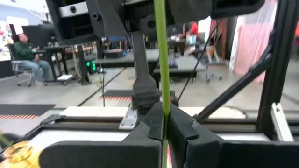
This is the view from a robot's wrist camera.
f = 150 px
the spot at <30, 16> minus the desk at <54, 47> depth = 0.77 m
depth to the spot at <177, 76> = 1.07 m
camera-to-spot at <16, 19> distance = 4.51 m
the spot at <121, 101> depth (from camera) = 2.86 m
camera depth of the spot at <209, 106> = 0.44 m
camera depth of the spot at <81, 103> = 2.91 m
